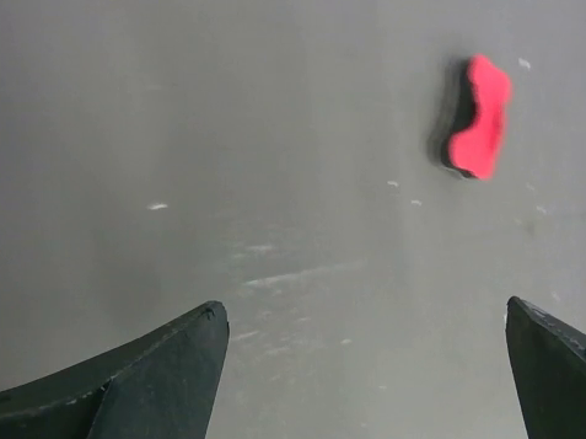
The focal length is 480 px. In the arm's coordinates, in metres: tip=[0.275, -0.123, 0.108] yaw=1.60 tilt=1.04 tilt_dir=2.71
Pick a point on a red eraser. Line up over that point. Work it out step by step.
Red eraser: pixel (473, 148)
Going straight down, the gripper lands at: (245, 294)
Gap right in the image ≈ 0.133 m
Gap up in the image ≈ 0.082 m
Image right, in the arm's axes = (cos(yaw), sin(yaw)) = (cos(1.60), sin(1.60)) = (-0.029, 1.000)
Image up, in the arm's axes = (-sin(yaw), cos(yaw)) = (-1.000, -0.029)
Move = gap right · image right + gap up · image up = 0.133 · (-0.029, 1.000) + 0.082 · (-1.000, -0.029) = (-0.086, 0.131) m
Target = tip + move = (0.275, -0.123) + (-0.086, 0.131) = (0.189, 0.008) m
Distance to move = √((-0.086)² + 0.131²) = 0.157 m
Lined up already (within 0.02 m)? 0.157 ≥ 0.02, so no
